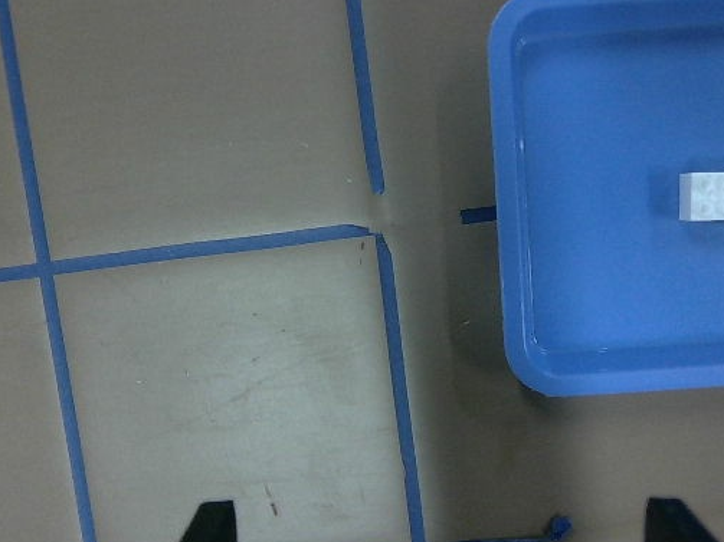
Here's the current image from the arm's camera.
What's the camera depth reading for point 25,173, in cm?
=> 48.1 cm.
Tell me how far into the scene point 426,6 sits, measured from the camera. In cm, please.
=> 45.1 cm.
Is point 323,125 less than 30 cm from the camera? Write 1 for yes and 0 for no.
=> 0
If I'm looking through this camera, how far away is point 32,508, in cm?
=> 50.7 cm.
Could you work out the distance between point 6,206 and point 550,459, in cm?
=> 42.9 cm.
